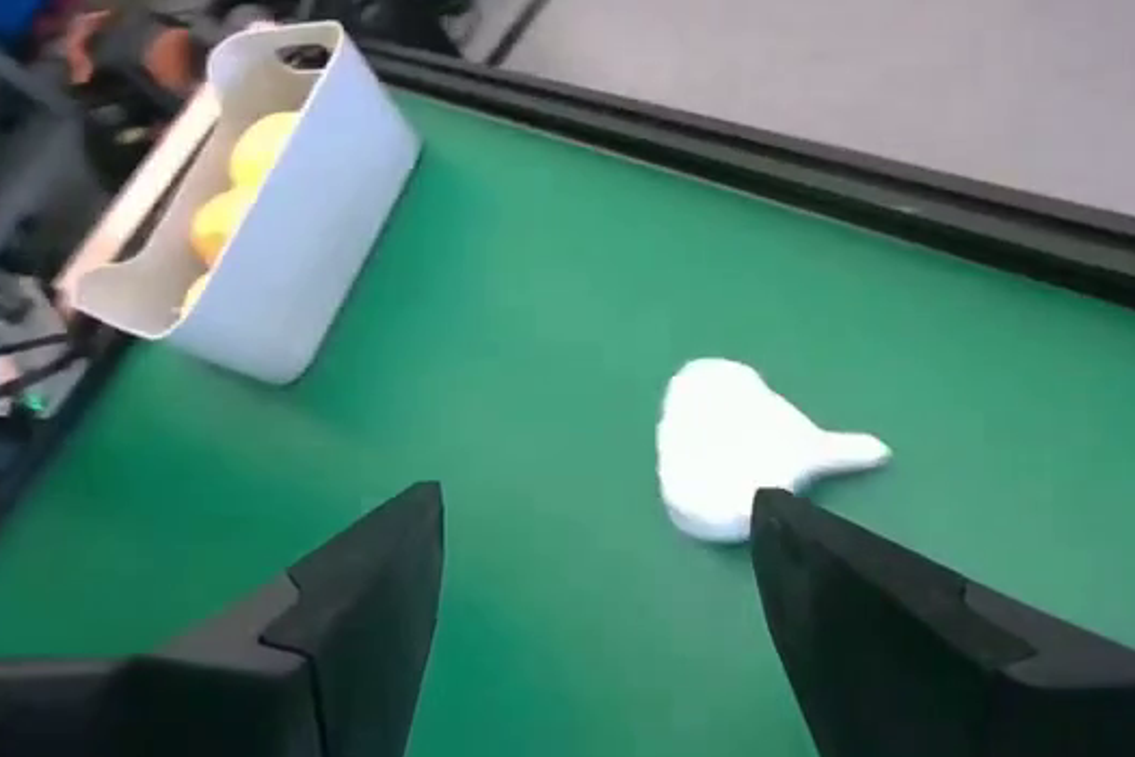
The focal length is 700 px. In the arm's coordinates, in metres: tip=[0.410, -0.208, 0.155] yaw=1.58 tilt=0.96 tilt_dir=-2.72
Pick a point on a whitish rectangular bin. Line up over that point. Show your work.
Whitish rectangular bin: pixel (264, 202)
Going straight down, the gripper lands at: (803, 638)
Offset right in the picture ≈ -0.205 m
Offset up in the picture ≈ 0.209 m
Picture right, in the arm's axes = (cos(yaw), sin(yaw)) = (cos(1.58), sin(1.58)) = (-0.009, 1.000)
Picture up, in the arm's axes = (-sin(yaw), cos(yaw)) = (-1.000, -0.009)
Move = offset right × picture right + offset up × picture up = -0.205 × (-0.009, 1.000) + 0.209 × (-1.000, -0.009) = (-0.207, -0.207) m
New position = tip + move = (0.410, -0.208) + (-0.207, -0.207) = (0.203, -0.415) m
Length of the move = √((-0.207)² + (-0.207)²) = 0.293 m
Lined up before moving (within 0.02 m)? 0.293 ≥ 0.02, so no
